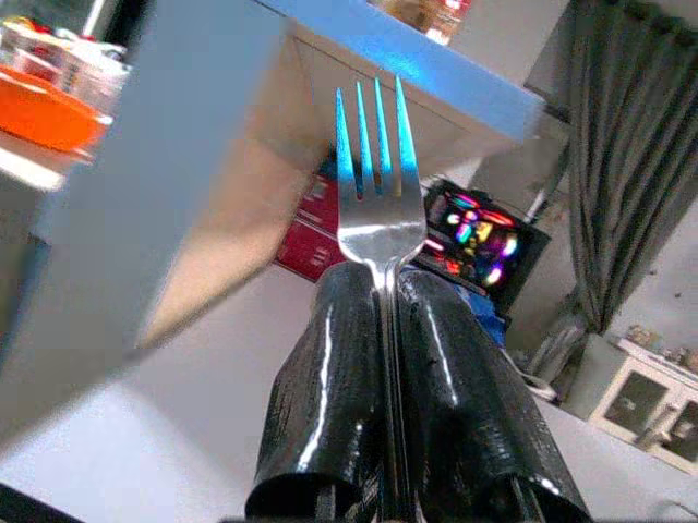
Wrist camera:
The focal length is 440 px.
Estimate the distance between the camera and the surface at (x=300, y=345). Use mm. Use a full sentence.
Looking through the camera, the surface at (x=300, y=345) is about 70 millimeters away.
the surface at (x=160, y=329) further from lens than the surface at (x=423, y=391)
Reply YES or NO.
YES
Distance of the surface at (x=29, y=36) from the lens, in mm? Use a full sentence.
Looking through the camera, the surface at (x=29, y=36) is about 681 millimeters away.
I'd like to know the distance between the surface at (x=300, y=345) and the surface at (x=398, y=201). Use mm. Use a full sentence.
Taking depth into account, the surface at (x=300, y=345) and the surface at (x=398, y=201) are 63 millimeters apart.
Please report the distance between the lens and the surface at (x=461, y=110). Use mm. Use a full sentence.
The surface at (x=461, y=110) has a depth from the camera of 352 millimeters.
